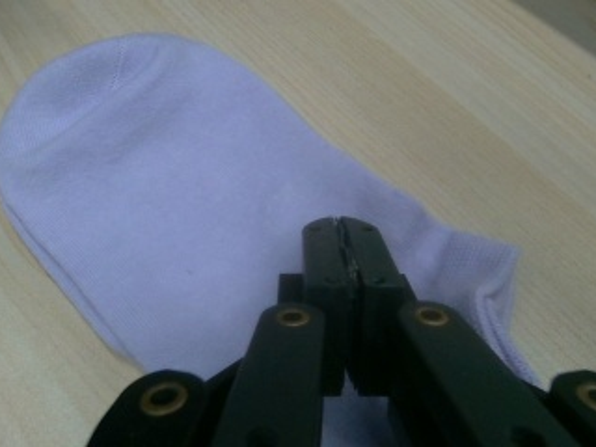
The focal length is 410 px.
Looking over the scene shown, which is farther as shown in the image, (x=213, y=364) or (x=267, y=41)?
(x=267, y=41)

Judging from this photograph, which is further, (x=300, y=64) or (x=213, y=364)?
(x=300, y=64)

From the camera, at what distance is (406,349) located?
6.3 cm

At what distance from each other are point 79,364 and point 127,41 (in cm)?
10.1

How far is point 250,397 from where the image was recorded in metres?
0.05

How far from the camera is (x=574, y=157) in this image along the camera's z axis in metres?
0.13

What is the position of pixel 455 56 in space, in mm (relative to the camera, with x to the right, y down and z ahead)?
(58, -61, 148)

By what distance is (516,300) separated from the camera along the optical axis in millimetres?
110

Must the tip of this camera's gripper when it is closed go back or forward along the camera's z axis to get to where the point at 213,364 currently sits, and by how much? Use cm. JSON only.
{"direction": "back", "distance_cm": 2.2}

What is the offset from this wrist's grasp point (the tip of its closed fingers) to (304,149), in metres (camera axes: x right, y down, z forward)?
(-0.007, -0.027, 0.003)

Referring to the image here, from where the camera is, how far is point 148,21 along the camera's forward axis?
15.5cm

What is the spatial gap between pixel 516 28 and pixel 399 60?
0.05m

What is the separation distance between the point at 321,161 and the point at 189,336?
0.188 feet

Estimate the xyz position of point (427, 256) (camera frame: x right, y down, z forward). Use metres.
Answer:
(0.032, 0.008, 0.099)

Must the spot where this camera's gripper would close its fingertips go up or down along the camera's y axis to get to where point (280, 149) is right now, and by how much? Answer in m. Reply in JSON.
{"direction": "up", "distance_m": 0.027}

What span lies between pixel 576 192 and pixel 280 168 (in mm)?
94

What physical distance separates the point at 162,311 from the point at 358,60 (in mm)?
110

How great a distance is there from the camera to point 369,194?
108mm

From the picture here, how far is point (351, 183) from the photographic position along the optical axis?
0.11 m

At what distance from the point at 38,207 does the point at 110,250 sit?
25mm

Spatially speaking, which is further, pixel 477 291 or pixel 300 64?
pixel 300 64

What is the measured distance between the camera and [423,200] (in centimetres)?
12.6

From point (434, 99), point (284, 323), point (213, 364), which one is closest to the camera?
point (284, 323)

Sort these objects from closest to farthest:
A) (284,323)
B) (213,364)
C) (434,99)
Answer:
(284,323)
(213,364)
(434,99)

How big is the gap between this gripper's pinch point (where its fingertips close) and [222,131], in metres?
0.04

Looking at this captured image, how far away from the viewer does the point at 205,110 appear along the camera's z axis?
0.12 meters

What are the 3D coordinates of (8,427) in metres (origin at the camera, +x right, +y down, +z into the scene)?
(-0.074, 0.052, 0.102)
